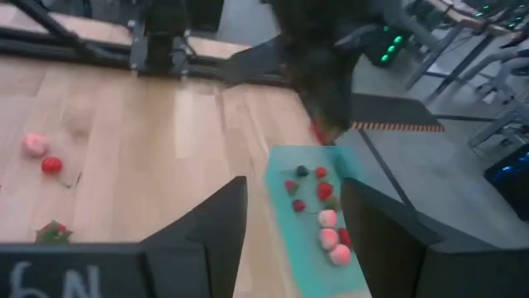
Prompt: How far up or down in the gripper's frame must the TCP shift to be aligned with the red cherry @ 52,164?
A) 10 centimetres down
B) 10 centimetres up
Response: A

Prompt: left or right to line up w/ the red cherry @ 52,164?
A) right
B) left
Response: B

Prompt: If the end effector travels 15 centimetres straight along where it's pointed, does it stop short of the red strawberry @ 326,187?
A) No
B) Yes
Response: B

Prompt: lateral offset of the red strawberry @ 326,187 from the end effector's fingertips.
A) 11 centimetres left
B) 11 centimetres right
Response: B

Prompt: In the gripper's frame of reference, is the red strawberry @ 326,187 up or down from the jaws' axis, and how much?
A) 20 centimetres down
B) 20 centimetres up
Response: A

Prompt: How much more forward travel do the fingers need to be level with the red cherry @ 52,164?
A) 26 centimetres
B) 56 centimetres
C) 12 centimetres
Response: A

